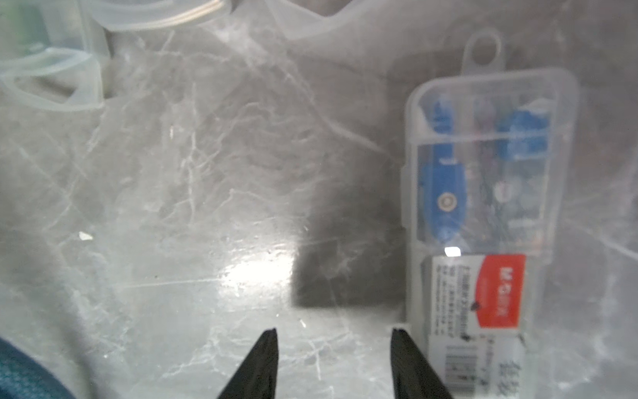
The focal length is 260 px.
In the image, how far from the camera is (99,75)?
0.094 metres

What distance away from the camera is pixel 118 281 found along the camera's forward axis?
120 mm

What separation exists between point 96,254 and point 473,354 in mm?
154

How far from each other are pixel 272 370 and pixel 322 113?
84 mm

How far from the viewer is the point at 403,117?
0.085m

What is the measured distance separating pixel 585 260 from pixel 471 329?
48mm

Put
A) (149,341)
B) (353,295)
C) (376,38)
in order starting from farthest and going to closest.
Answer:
(149,341), (353,295), (376,38)

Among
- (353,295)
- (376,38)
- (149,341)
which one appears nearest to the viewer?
(376,38)

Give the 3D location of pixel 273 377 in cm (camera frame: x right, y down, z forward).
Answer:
(-1.5, 5.7, 9.1)

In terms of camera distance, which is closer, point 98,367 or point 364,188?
point 364,188

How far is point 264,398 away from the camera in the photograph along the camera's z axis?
81 mm

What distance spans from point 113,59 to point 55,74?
2.5 centimetres

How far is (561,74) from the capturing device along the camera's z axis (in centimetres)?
7.5

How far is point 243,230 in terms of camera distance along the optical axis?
104 mm

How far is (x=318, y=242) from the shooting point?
0.330 ft

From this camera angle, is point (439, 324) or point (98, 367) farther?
point (98, 367)

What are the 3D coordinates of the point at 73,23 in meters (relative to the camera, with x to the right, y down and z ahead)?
(-0.073, -0.049, 0.079)

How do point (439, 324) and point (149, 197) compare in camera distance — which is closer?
point (439, 324)

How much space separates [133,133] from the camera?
100 millimetres

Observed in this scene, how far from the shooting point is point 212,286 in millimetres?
113

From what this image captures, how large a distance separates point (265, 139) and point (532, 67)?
0.086m

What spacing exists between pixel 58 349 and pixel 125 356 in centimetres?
3.7

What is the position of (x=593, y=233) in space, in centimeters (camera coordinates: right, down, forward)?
(9.3, 1.1, 8.5)
